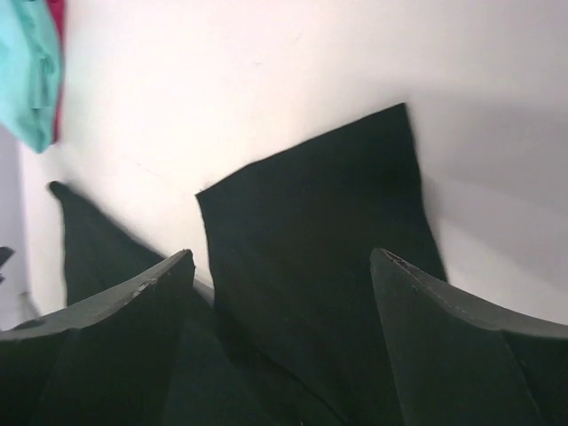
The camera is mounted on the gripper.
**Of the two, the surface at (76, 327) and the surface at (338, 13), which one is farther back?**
the surface at (338, 13)

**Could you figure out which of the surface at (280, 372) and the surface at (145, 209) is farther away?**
the surface at (145, 209)

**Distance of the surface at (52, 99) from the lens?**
0.454 meters

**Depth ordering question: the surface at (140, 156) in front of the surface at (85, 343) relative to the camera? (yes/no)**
no

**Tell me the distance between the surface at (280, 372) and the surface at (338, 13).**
0.235 meters

